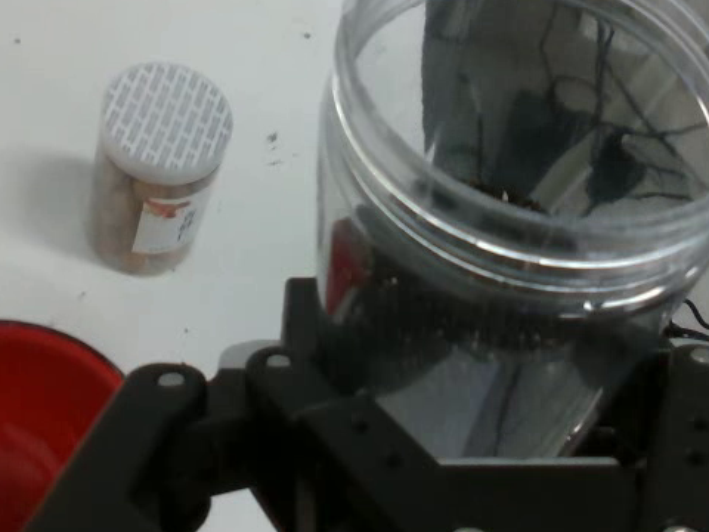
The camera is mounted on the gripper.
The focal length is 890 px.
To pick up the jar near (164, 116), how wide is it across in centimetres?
5.8

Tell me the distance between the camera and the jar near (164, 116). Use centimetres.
43.8

